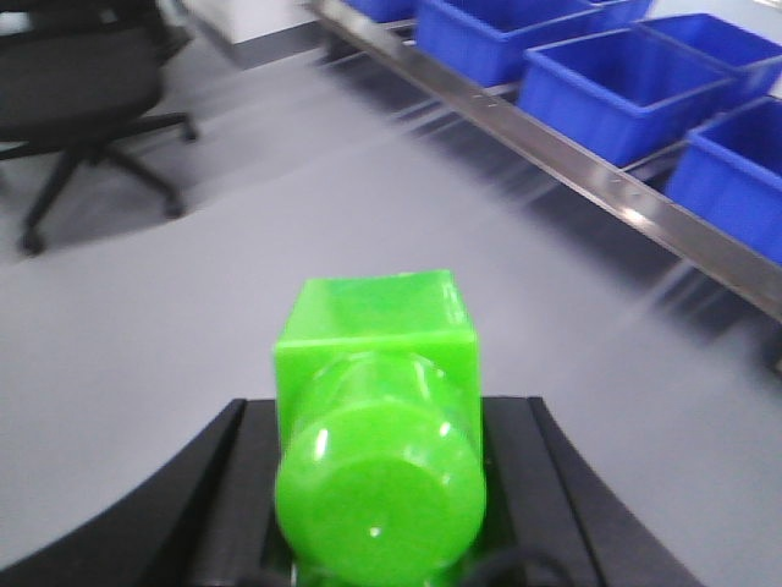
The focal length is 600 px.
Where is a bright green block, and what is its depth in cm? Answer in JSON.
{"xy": [381, 486], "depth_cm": 8.6}
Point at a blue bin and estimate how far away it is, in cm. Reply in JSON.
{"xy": [620, 107], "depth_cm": 121.4}
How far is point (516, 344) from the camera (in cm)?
145.1
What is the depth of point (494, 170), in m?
1.929
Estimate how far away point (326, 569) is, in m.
0.090
